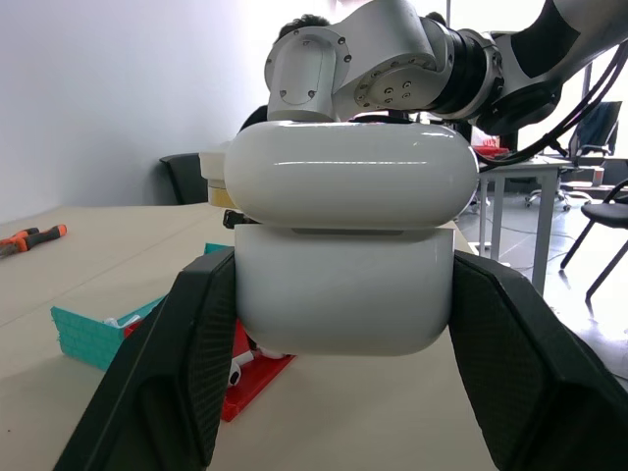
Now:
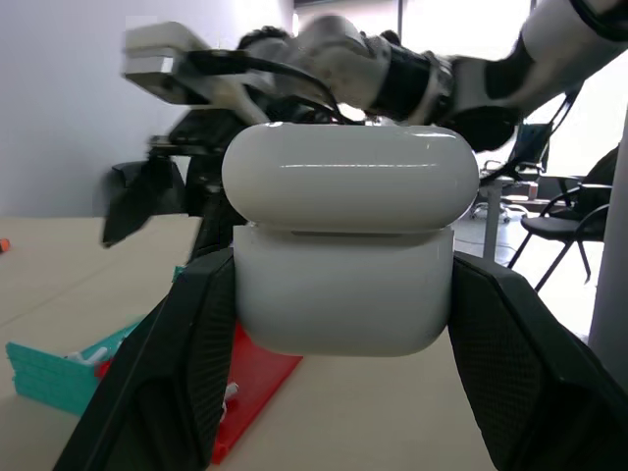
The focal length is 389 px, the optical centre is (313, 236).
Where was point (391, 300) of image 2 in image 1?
moved
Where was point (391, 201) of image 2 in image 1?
moved
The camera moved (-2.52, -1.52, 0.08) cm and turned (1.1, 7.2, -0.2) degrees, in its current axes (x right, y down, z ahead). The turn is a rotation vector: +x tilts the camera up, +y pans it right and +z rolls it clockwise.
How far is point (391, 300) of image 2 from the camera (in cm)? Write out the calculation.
Match in image 1: it moved, so can't triangulate
Estimated depth ≈ 8.3 cm
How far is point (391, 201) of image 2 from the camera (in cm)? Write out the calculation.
Match in image 1: it moved, so can't triangulate
Estimated depth ≈ 7.7 cm
